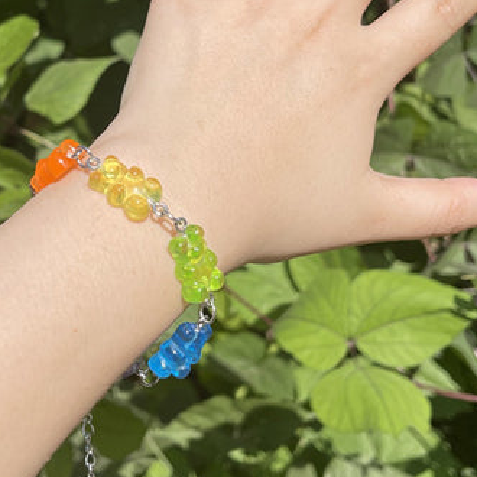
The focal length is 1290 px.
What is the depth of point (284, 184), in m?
0.41
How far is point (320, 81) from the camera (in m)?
0.42
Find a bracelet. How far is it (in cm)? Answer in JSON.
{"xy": [185, 269], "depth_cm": 38.3}
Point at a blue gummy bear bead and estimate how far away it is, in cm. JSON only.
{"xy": [179, 350], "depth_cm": 41.4}
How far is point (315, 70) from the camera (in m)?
0.42
